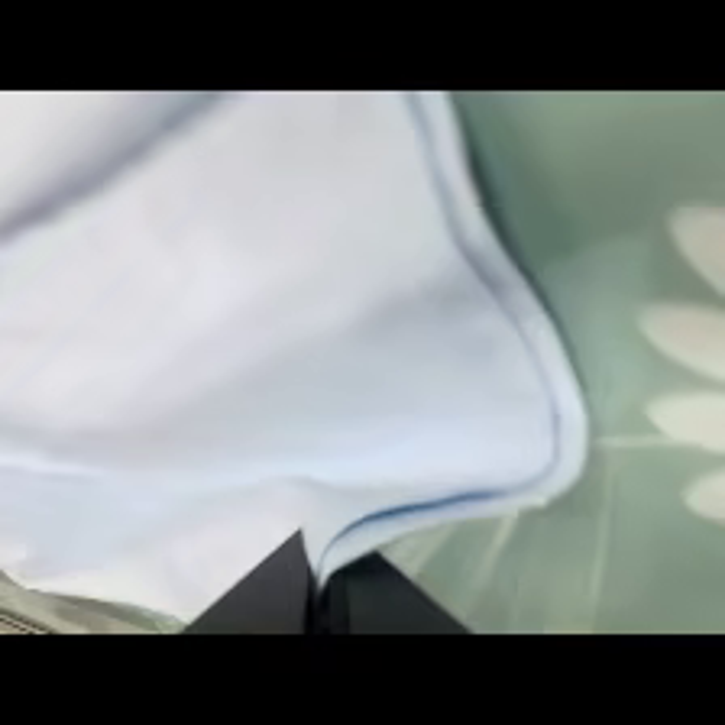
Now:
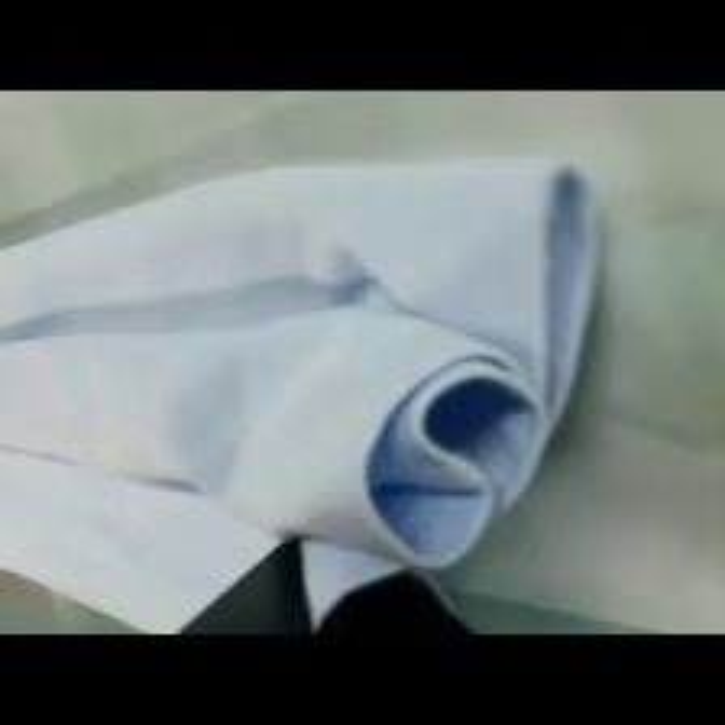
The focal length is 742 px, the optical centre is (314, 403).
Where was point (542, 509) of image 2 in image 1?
out of view
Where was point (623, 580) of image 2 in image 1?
out of view
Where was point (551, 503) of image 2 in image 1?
out of view
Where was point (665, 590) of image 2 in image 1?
out of view
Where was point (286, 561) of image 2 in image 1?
on the gripper
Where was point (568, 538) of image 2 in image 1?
out of view
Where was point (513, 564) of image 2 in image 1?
out of view
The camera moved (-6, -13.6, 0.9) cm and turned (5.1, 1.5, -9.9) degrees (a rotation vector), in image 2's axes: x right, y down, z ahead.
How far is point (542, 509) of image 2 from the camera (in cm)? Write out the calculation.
Same point in image 1: out of view, so can't triangulate
Depth ≈ 16.1 cm
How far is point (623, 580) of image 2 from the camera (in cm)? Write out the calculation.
Same point in image 1: out of view, so can't triangulate
Depth ≈ 15.5 cm
